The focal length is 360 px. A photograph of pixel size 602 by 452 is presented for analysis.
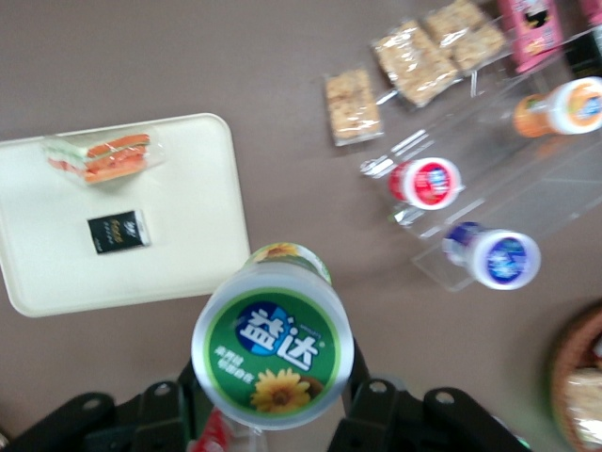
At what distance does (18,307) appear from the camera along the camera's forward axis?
22.40 inches

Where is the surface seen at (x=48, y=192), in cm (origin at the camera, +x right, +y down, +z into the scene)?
(-38.9, -5.2, 54.4)

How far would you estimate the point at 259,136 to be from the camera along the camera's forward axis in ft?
1.758

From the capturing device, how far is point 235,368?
12.2 cm

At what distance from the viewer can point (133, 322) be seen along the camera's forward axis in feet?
1.885

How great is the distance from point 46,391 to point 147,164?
1.359 ft

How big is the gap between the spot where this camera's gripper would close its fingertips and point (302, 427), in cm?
52.9

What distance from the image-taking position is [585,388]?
1.803 feet

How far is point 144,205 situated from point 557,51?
606 mm

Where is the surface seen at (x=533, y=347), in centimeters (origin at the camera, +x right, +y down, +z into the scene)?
(37.5, 19.7, 58.8)

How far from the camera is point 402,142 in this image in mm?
537

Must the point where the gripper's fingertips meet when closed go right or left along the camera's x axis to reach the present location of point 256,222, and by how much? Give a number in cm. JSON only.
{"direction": "left", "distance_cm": 6.5}

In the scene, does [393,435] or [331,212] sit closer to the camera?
[393,435]

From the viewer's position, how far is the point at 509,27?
47.2cm

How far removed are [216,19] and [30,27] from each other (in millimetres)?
266

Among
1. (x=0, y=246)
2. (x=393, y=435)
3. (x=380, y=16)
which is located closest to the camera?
(x=393, y=435)

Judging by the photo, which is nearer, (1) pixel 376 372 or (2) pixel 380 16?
(2) pixel 380 16

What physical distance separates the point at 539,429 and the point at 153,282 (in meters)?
0.685

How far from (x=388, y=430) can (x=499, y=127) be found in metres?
0.562

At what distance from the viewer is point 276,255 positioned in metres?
0.173

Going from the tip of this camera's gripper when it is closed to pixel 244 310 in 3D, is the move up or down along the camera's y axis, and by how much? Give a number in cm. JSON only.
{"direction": "up", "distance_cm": 2.5}

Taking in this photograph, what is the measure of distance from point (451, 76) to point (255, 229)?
346 mm

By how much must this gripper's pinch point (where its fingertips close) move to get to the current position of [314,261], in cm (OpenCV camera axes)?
(1.5, -3.4, 4.4)

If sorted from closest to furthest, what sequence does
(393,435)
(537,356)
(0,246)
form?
1. (393,435)
2. (0,246)
3. (537,356)

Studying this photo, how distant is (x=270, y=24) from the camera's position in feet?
1.684

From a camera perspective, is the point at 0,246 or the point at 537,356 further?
the point at 537,356

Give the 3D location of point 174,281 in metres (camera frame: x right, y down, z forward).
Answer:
(-0.203, 0.085, 0.563)
